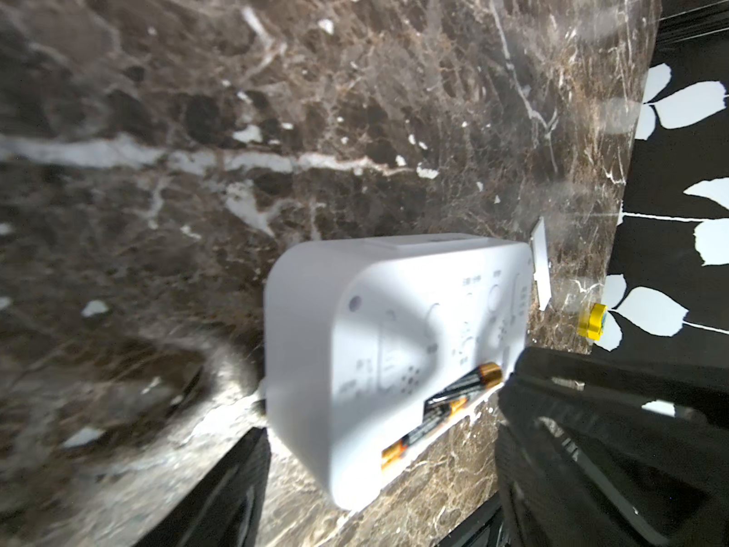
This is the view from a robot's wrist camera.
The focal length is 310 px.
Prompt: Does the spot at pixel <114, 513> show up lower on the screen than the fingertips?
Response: Yes.

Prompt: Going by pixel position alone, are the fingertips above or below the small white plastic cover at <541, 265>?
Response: In the shot, the fingertips are below the small white plastic cover at <541, 265>.

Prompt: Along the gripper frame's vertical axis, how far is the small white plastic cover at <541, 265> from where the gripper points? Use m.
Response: The gripper should go 0.051 m down.

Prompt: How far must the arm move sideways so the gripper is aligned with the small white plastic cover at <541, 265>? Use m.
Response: Just about 0.166 m right.

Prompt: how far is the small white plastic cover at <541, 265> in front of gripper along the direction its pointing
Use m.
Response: About 0.214 m, forward only.

